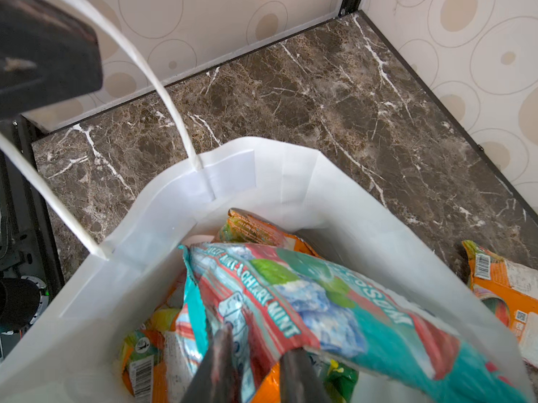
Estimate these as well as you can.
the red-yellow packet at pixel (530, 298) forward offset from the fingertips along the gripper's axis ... 17.3 centimeters.
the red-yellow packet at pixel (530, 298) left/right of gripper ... Right.
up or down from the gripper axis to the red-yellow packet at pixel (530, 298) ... Down.
